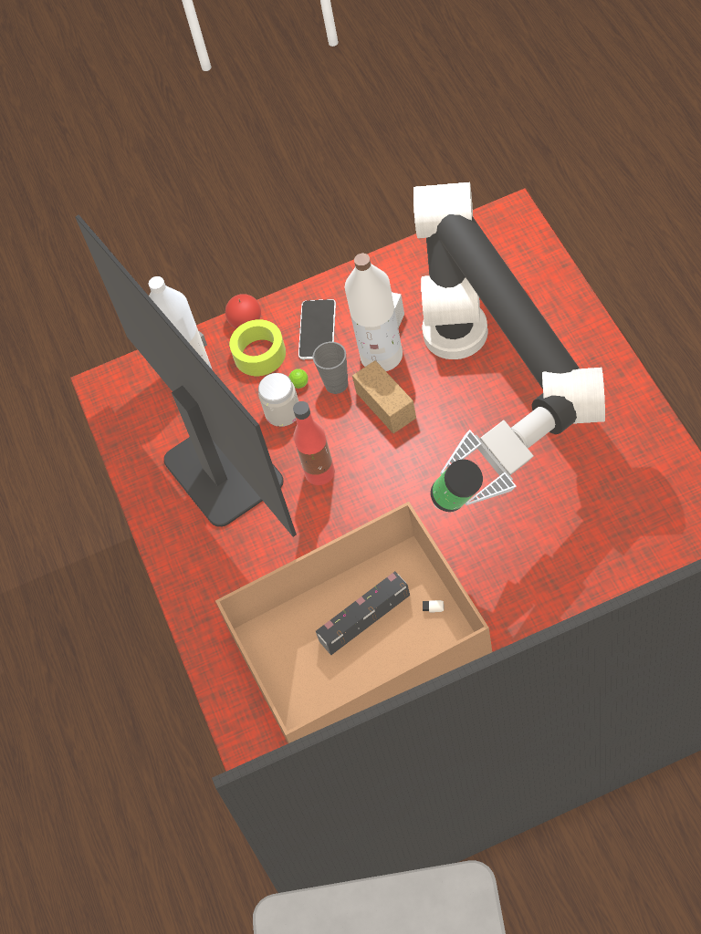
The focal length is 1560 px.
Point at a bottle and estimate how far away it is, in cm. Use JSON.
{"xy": [373, 314], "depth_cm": 304.0}
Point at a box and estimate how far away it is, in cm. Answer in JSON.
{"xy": [362, 613], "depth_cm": 286.6}
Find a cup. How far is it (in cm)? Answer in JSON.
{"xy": [331, 366], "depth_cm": 318.9}
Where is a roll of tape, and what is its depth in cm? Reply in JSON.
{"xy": [253, 335], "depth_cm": 327.3}
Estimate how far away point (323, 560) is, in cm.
290.1
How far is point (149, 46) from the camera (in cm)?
468.2
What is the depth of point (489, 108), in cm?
436.3
